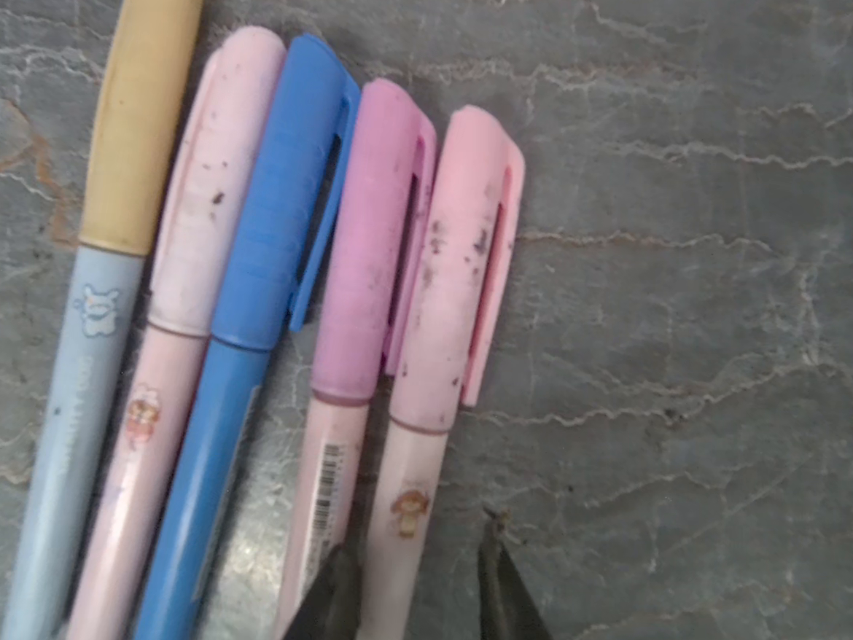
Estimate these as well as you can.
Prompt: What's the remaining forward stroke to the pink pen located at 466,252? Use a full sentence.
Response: Projected onto the approach axis, the distance from the fingertips to the pink pen located at 466,252 comes to 2.5 centimetres.

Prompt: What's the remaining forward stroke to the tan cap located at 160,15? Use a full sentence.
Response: Projected onto the approach axis, the distance from the fingertips to the tan cap located at 160,15 comes to 5.0 centimetres.

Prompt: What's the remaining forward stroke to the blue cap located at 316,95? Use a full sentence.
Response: Projected onto the approach axis, the distance from the fingertips to the blue cap located at 316,95 comes to 4.1 centimetres.

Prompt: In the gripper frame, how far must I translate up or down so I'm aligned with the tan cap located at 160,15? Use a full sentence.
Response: The up/down offset of the tan cap located at 160,15 from the tool axis, in gripper coordinates, is 8.9 centimetres up.

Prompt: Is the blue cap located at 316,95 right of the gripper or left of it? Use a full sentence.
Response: Relative to my fingers, the blue cap located at 316,95 is on my left.

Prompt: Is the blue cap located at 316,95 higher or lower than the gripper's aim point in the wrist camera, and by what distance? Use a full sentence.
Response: The up/down move of the end effector in its own frame that lines it up with the blue cap located at 316,95 is 7.6 centimetres up.

